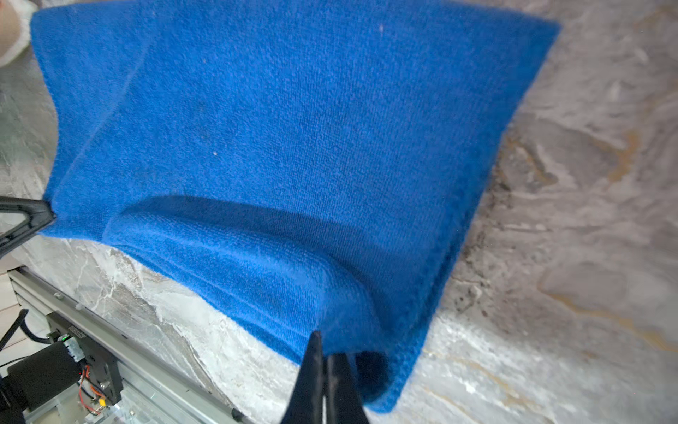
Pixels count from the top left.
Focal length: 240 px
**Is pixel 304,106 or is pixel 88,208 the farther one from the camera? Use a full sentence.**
Measured from the camera, the farther of pixel 304,106 and pixel 88,208 is pixel 88,208.

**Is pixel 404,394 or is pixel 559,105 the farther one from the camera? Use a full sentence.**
Measured from the camera, the farther of pixel 404,394 and pixel 559,105 is pixel 404,394.

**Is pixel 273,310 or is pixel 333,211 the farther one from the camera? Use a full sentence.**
Measured from the camera, the farther of pixel 273,310 and pixel 333,211 is pixel 273,310.

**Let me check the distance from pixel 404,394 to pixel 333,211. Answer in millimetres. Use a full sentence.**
Measured point to point, pixel 404,394 and pixel 333,211 are 98 mm apart.

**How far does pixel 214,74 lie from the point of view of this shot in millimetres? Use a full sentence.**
From the lens, pixel 214,74 is about 112 mm away.

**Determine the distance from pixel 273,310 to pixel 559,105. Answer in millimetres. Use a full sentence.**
Going straight from pixel 273,310 to pixel 559,105 covers 143 mm.

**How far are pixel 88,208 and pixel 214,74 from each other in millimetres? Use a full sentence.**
A straight line from pixel 88,208 to pixel 214,74 would be 159 mm long.

